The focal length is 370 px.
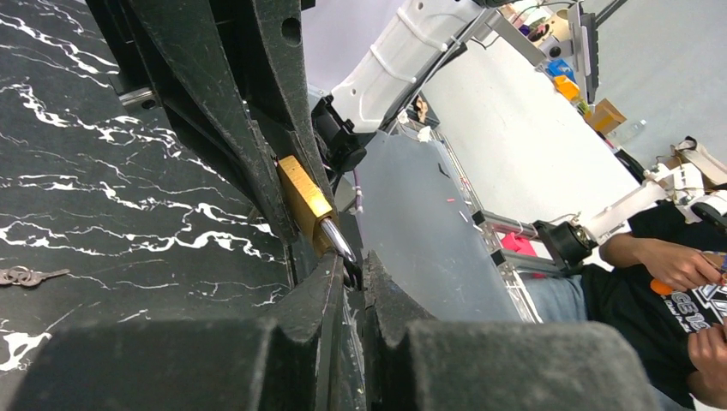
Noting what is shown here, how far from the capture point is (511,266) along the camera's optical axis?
2.680ft

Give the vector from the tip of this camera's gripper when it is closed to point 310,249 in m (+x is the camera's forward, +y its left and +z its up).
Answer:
(0.357, 0.060, -0.038)

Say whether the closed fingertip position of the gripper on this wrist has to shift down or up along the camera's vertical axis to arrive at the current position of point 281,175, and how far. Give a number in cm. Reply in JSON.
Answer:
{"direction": "up", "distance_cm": 3.1}

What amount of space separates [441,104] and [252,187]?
124.50 inches

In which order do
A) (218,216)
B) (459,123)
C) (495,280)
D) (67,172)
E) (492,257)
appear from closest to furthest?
(67,172), (218,216), (495,280), (492,257), (459,123)

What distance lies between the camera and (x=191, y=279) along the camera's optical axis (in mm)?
385

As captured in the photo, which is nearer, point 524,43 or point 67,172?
point 67,172

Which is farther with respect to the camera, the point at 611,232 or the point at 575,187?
the point at 575,187

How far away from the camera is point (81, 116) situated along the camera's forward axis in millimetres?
419

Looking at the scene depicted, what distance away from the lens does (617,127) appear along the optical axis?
2.19m

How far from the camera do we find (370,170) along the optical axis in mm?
727

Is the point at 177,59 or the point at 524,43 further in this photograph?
the point at 524,43

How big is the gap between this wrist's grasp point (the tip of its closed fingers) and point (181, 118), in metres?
0.09

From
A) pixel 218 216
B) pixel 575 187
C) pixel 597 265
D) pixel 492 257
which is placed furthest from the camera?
pixel 575 187

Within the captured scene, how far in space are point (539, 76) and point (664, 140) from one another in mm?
843

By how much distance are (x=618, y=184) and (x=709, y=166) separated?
1.234 ft

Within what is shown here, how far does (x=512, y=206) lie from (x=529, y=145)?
0.42 m

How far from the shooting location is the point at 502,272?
2.650 ft

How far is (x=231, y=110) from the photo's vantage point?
12.9 centimetres

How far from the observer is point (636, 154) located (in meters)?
2.12

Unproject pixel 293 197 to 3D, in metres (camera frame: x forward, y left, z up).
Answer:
(0.147, 0.025, 0.005)

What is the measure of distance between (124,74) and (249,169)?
71 mm

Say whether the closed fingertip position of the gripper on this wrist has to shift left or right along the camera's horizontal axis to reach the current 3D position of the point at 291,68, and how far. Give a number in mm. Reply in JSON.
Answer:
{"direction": "left", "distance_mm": 22}

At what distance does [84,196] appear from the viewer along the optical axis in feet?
1.21

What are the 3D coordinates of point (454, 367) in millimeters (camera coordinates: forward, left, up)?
(31, -8, -13)

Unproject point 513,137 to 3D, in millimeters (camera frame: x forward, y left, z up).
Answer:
(2558, -1089, 497)

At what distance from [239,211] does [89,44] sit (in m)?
0.30
